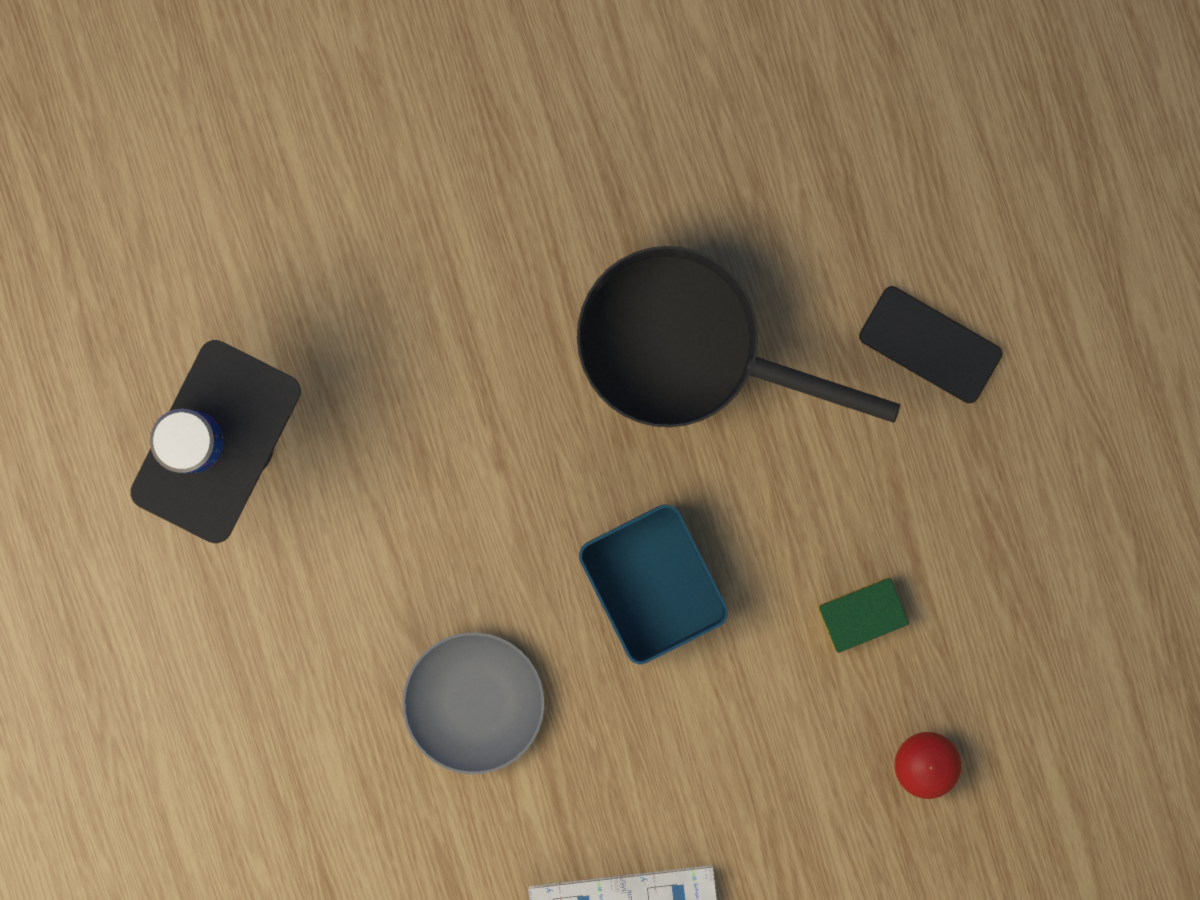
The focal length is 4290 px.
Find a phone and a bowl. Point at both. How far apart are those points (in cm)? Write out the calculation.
Phone: pixel (930, 344), depth ≈ 482.1 cm
Bowl: pixel (473, 703), depth ≈ 482.2 cm
Offset across the image ≈ 65.4 cm
Depth offset = 482.2 − 482.1 = 0.1 cm
Straight-line distance = √(offset across the image² + depth offset²) = √(65.4² + 0.1²) = 65.4 cm
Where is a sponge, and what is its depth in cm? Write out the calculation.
Location: (863, 615)
Edges: (826, 629), (899, 600)
Span in pixels = √((899 − 826)² + (629 − 600)²) = 79 px
Physical span ≈ 8.8 cm
Distance = focal length × physical span / span in pixels = 4290 × 8.8 / 79 = 477.9 cm
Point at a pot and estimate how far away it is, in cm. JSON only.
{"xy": [684, 342], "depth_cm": 482.5}
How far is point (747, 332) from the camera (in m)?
4.825
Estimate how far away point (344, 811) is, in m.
4.825
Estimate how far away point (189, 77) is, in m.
4.832
